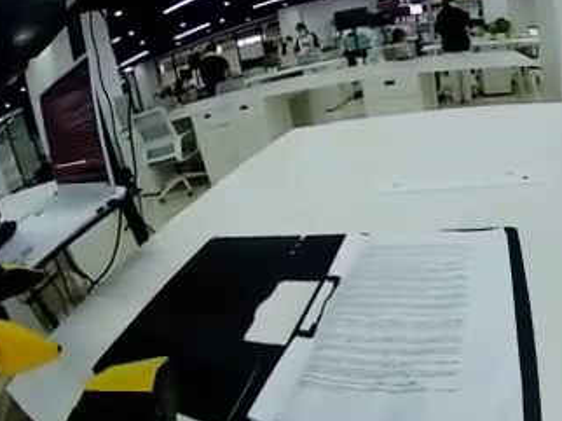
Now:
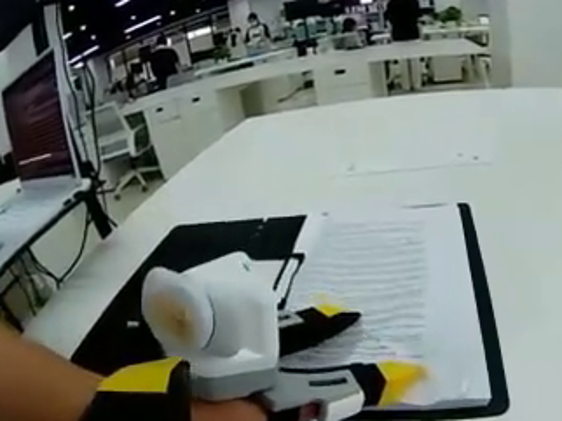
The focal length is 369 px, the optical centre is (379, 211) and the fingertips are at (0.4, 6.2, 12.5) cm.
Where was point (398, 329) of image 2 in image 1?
[432, 363]
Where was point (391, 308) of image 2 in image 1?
[427, 340]
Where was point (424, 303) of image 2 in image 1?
[462, 335]
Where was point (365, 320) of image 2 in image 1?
[398, 352]
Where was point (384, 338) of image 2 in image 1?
[416, 372]
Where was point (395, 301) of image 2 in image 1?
[431, 332]
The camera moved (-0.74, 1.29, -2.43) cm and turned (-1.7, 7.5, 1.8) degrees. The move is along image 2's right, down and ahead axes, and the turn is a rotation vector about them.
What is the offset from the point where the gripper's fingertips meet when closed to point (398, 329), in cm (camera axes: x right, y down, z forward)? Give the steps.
Same point in image 1: (432, 363)
Lens distortion: too large to triangulate
Depth ≈ 31.7 cm
Right of the camera ≈ 1.7 cm
Down from the camera ≈ 10.4 cm
Offset = (right, down, depth) - fingertips = (1.7, 10.4, 31.7) - (0.4, 6.2, 12.5) = (1.3, 4.2, 19.2) cm
Between the fingers? no
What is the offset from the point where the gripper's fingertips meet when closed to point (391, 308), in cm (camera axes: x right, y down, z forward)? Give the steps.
Same point in image 1: (427, 340)
Lens distortion: too large to triangulate
Depth ≈ 34.3 cm
Right of the camera ≈ 1.2 cm
Down from the camera ≈ 9.2 cm
Offset = (right, down, depth) - fingertips = (1.2, 9.2, 34.3) - (0.4, 6.2, 12.5) = (0.8, 3.0, 21.8) cm
Between the fingers? no
